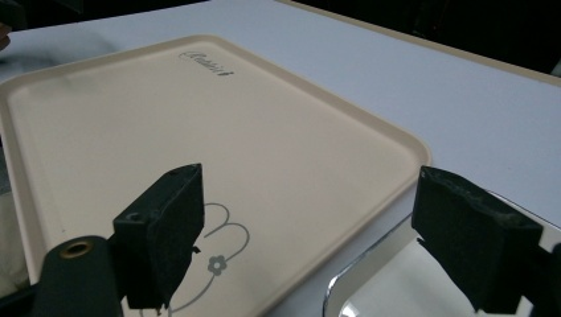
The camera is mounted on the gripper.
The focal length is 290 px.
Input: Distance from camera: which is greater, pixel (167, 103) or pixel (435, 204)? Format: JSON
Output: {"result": "pixel (167, 103)"}
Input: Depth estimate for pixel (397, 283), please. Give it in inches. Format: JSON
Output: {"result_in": 6.4}
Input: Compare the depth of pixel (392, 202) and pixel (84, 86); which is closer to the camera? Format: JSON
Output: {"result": "pixel (392, 202)"}
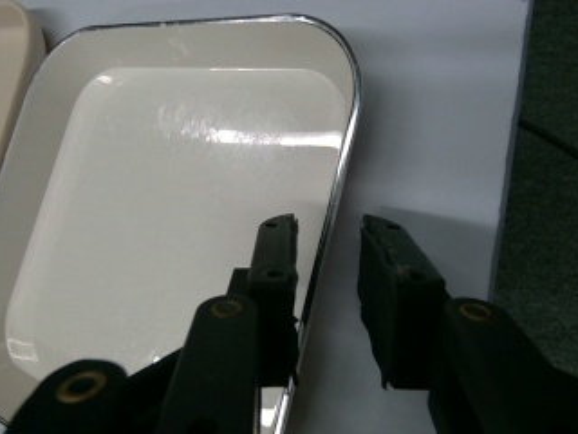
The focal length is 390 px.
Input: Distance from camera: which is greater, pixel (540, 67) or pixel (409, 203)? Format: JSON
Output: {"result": "pixel (540, 67)"}
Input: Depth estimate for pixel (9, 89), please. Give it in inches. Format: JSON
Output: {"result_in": 8.0}
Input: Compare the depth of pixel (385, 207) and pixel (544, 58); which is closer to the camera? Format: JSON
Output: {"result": "pixel (385, 207)"}
